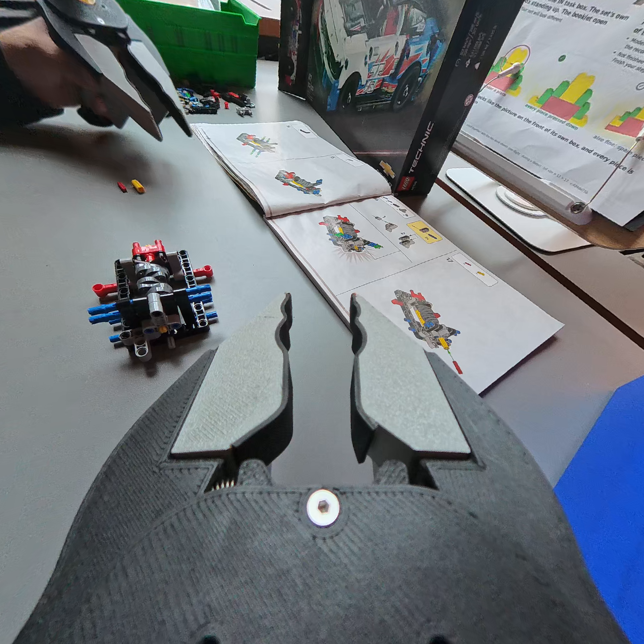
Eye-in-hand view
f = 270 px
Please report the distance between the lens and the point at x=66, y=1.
25.9 centimetres

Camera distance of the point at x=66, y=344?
18.8 centimetres

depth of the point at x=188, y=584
4.1 centimetres

